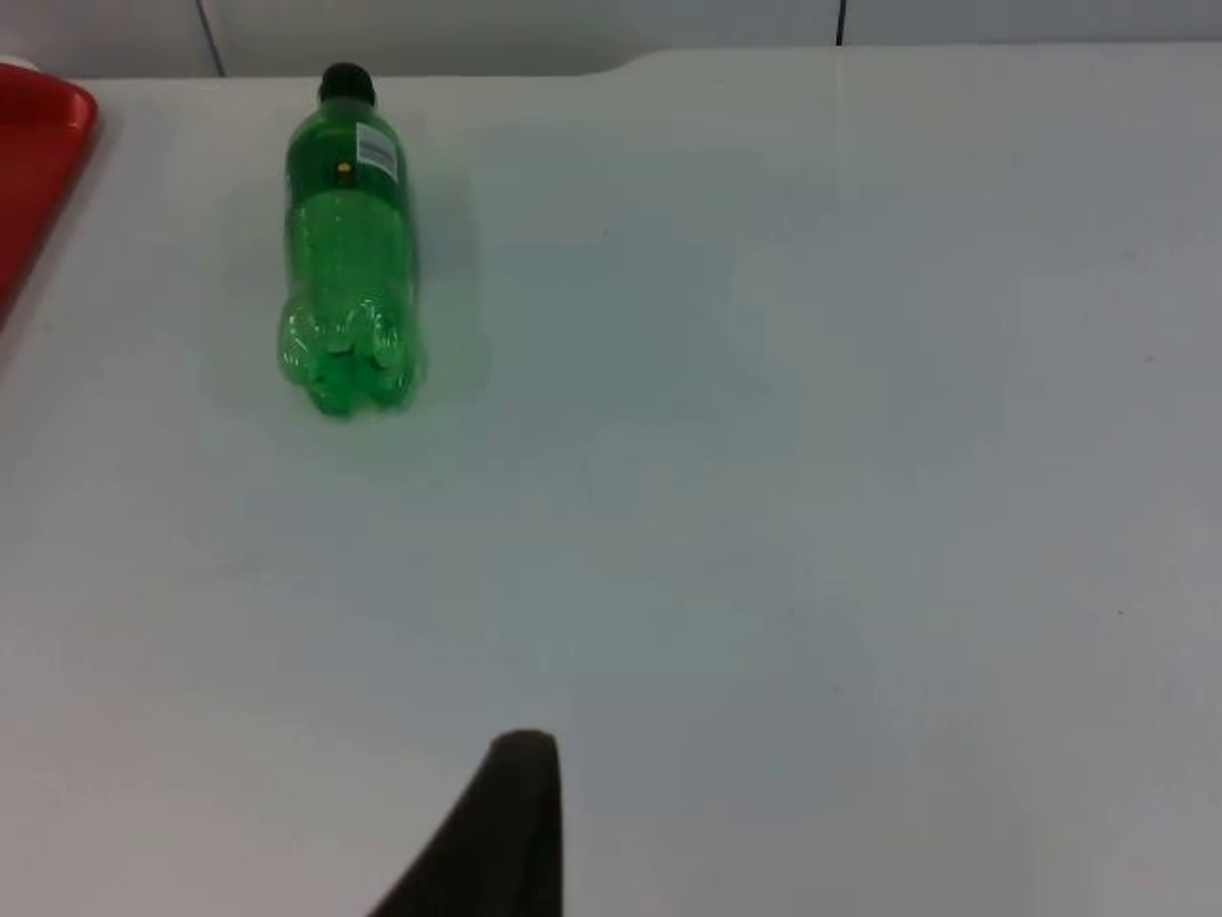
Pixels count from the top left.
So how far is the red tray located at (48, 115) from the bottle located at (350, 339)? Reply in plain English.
Roughly 32.6 centimetres.
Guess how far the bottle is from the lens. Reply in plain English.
51.4 centimetres from the camera.
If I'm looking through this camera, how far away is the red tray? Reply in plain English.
About 69.8 centimetres from the camera.
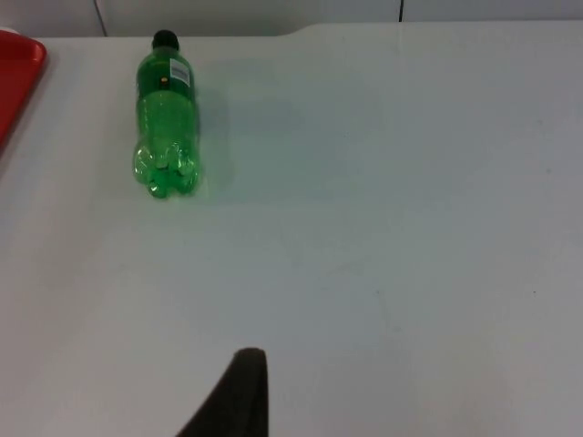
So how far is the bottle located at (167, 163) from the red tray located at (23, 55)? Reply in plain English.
Roughly 32.7 centimetres.
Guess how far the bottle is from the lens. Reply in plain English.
51.4 centimetres from the camera.
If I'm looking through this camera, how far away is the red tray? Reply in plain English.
About 69.8 centimetres from the camera.
